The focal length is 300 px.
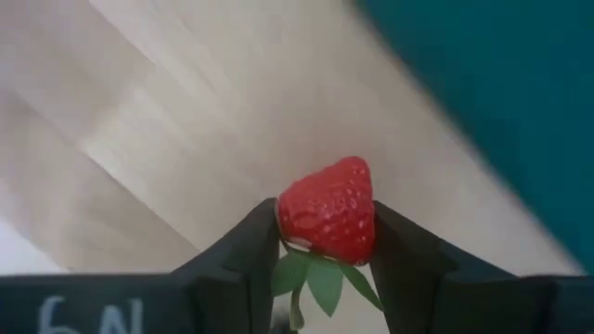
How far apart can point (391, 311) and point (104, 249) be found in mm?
119

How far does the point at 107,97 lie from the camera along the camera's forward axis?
0.388 ft

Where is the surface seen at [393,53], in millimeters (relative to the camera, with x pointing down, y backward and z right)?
(-42, -112, 37)

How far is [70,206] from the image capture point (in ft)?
0.414

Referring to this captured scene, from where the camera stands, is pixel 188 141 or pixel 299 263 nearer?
pixel 299 263

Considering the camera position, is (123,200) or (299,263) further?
(123,200)

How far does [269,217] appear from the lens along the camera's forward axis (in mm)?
87

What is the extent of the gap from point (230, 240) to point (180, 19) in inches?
3.49

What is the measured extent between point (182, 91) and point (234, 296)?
9.6cm

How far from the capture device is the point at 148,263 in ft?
0.427

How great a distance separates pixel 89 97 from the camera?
119 mm

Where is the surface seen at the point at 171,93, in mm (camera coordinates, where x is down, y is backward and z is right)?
(-29, -118, -49)

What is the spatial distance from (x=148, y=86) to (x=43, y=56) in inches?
1.66

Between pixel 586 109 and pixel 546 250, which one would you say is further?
pixel 546 250

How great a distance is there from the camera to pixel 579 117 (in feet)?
0.340

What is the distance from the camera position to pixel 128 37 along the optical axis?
0.114 m

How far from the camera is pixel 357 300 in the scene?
13.1cm

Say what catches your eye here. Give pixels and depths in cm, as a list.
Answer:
- red strawberry (328, 210): 8.7 cm
